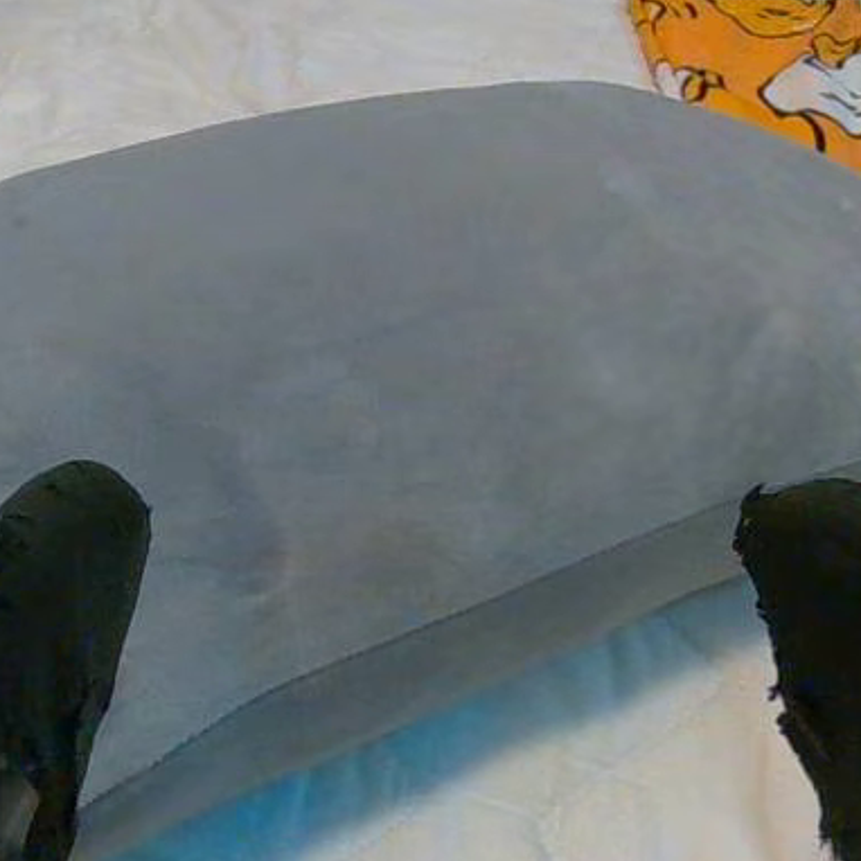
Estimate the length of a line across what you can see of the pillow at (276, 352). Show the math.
Real size ≈ 18.4 cm
Edges: (184, 136), (428, 709)
Size in pixels = √((428 - 184)² + (709 - 136)²) = 623 px
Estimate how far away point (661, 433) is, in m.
0.225
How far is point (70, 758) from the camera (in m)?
0.076
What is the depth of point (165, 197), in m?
0.249
